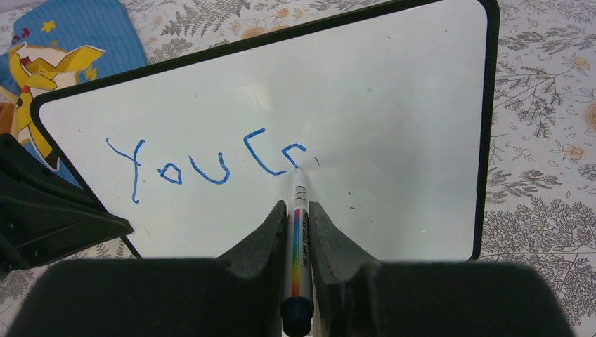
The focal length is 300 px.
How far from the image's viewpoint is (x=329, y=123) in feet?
0.633

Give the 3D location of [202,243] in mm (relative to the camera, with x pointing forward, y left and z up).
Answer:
(262, 85, -62)

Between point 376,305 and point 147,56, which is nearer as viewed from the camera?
point 376,305

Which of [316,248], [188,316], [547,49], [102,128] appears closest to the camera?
[188,316]

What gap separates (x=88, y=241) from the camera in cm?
25.8

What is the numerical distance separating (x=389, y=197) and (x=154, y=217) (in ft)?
0.623

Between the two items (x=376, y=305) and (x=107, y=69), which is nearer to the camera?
(x=376, y=305)

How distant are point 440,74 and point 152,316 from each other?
183mm

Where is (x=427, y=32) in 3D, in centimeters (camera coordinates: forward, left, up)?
(16.1, -6.7, 7.4)

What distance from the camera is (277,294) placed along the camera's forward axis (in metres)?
0.083

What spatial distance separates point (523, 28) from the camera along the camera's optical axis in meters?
0.352

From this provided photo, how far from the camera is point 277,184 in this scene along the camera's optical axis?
22.1cm

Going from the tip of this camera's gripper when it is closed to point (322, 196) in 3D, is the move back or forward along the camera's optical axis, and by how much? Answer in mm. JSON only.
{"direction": "forward", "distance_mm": 74}

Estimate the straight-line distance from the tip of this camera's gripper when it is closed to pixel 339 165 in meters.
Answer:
0.068

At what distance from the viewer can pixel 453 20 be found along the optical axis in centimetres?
15.6

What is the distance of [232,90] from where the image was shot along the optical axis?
7.39 inches

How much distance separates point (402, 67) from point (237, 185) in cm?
13.7

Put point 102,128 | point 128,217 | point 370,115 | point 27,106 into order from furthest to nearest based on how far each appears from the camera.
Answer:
point 27,106
point 128,217
point 102,128
point 370,115

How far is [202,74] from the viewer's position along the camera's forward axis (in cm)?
18.4

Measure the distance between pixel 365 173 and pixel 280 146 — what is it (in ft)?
0.202

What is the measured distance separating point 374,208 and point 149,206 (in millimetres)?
180

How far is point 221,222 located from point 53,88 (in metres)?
0.428

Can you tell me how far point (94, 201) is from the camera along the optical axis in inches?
9.82

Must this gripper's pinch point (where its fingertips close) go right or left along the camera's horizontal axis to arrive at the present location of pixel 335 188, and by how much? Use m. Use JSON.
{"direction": "right", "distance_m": 0.026}

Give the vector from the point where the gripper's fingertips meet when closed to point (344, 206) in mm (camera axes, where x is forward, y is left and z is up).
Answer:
(77, -33, -7)

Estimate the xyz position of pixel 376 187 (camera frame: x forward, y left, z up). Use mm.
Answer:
(215, -53, -11)

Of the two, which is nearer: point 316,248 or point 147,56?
point 316,248
